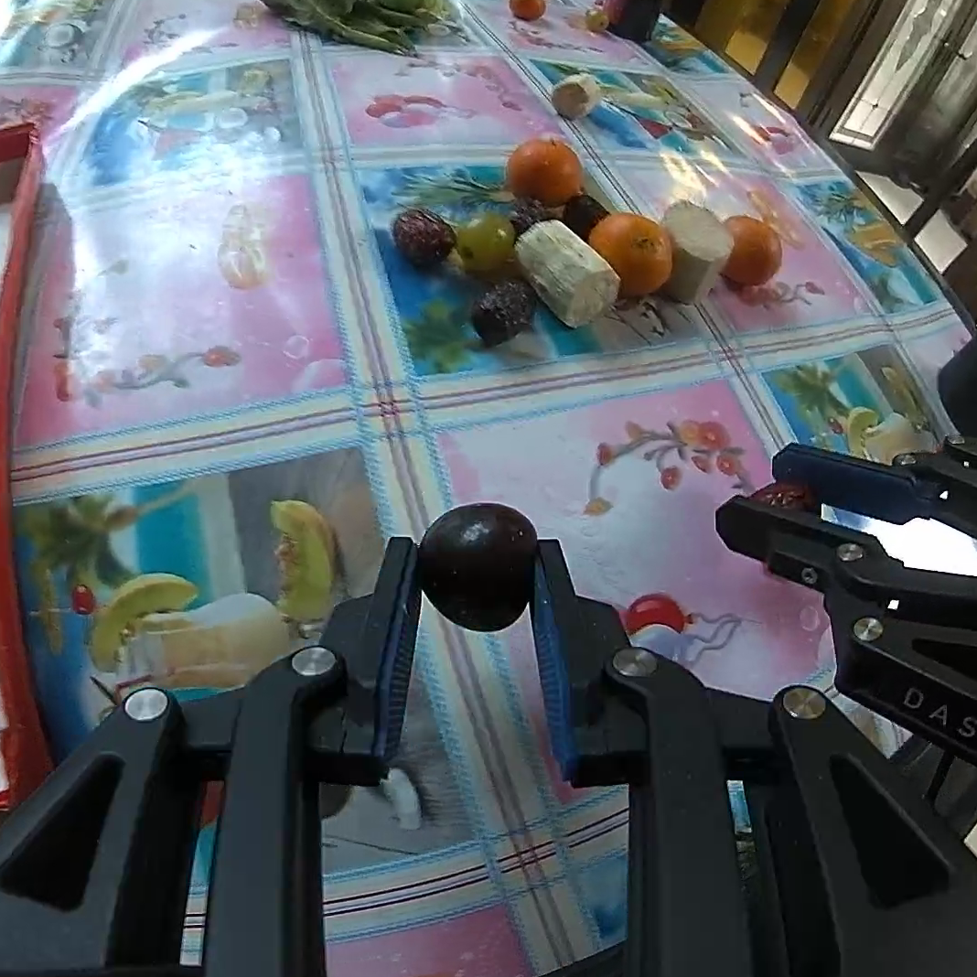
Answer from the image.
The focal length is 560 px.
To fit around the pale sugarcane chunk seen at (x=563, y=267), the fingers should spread 27 mm.
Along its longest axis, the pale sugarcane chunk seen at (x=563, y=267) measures 44 mm.
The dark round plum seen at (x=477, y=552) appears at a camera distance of 110 mm.
